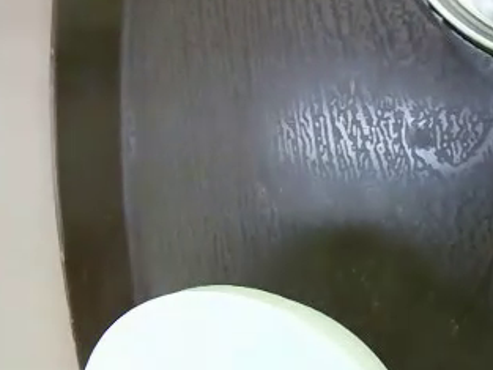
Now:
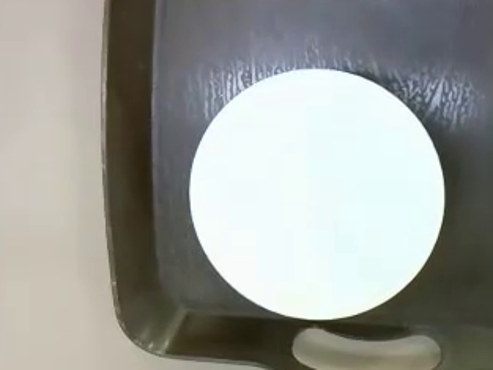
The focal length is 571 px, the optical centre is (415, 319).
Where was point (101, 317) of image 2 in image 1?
out of view
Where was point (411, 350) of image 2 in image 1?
out of view
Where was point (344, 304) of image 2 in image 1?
out of view
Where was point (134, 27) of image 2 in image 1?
[94, 169]
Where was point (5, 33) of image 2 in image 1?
out of view
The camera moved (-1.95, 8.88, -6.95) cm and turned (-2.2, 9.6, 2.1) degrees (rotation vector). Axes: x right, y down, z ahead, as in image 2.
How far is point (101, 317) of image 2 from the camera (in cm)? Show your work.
Same point in image 1: out of view, so can't triangulate
Estimated depth ≈ 32.4 cm
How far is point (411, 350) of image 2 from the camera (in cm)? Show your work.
Same point in image 1: out of view, so can't triangulate
Estimated depth ≈ 33.1 cm
